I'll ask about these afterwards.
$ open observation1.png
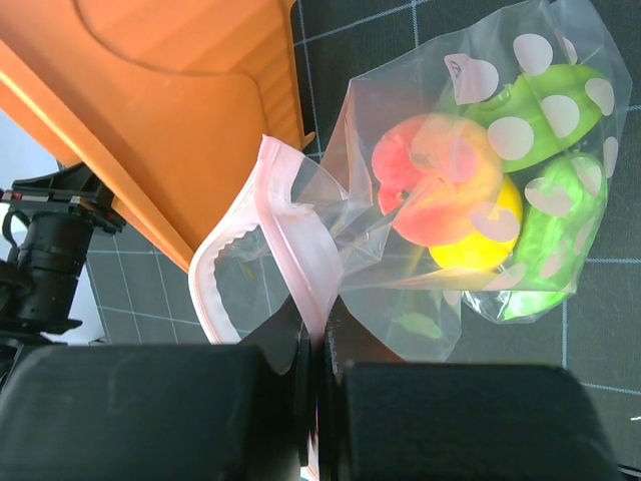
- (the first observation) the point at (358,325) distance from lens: 9.6 cm
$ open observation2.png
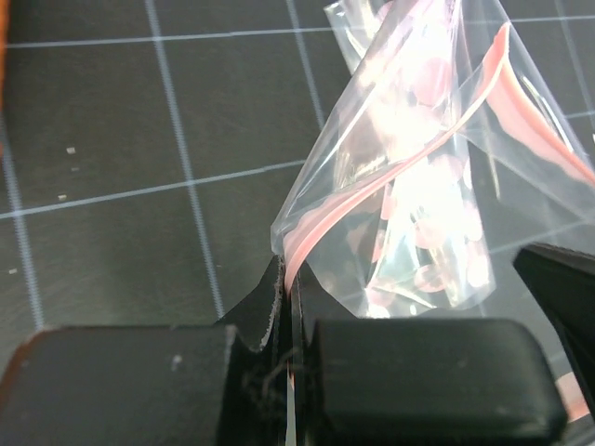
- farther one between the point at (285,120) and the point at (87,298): the point at (285,120)
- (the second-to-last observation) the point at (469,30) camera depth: 29.9 cm
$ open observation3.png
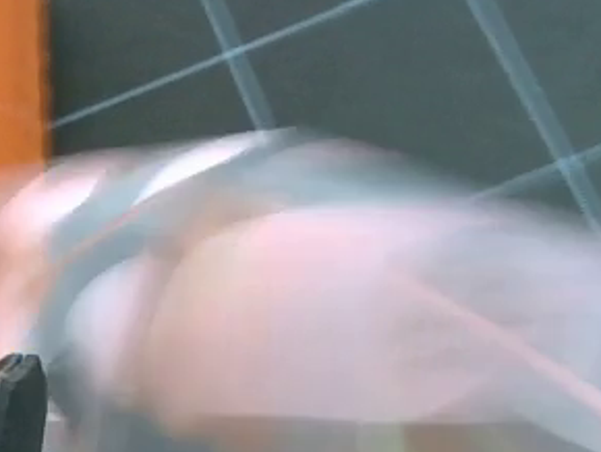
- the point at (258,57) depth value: 37.1 cm
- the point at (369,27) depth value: 37.1 cm
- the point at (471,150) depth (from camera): 34.7 cm
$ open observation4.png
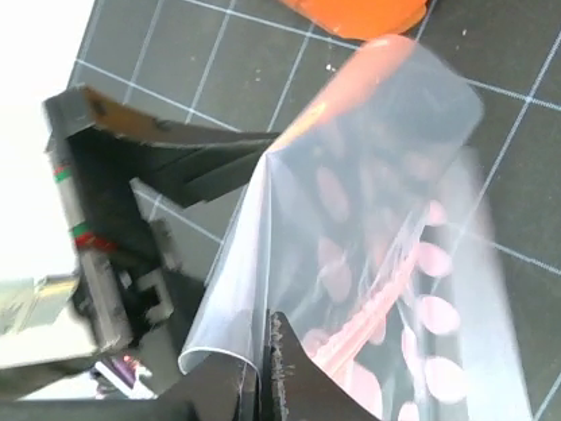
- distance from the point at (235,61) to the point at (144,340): 40.5 cm
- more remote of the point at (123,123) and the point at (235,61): the point at (235,61)
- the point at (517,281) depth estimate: 39.4 cm
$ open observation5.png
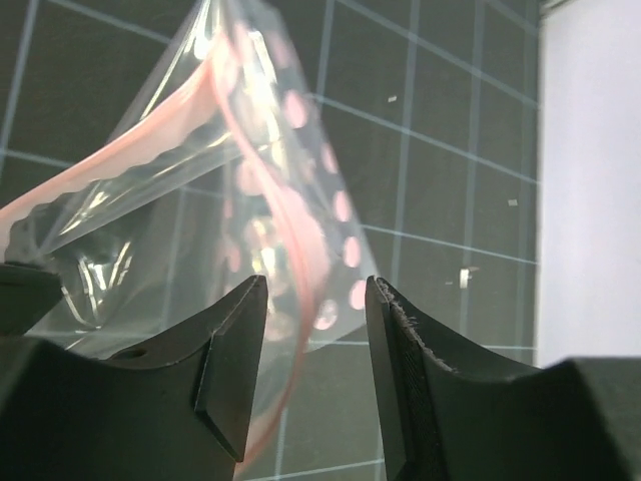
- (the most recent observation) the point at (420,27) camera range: 43.0 cm
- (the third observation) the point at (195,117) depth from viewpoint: 36.3 cm
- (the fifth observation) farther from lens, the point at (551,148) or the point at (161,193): the point at (551,148)
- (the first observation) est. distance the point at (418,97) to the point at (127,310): 59.3 cm
